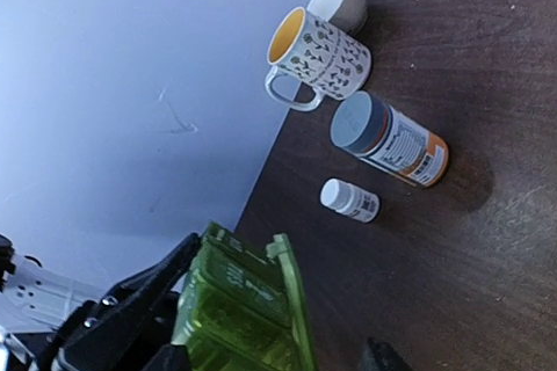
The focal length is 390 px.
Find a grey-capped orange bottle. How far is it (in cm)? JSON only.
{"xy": [391, 142], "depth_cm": 31.1}
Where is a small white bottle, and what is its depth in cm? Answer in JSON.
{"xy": [351, 201], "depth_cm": 39.2}
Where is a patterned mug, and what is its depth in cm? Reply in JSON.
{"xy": [316, 53], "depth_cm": 47.7}
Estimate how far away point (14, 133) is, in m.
0.587
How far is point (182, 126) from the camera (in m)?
0.693
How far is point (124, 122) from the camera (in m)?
0.655
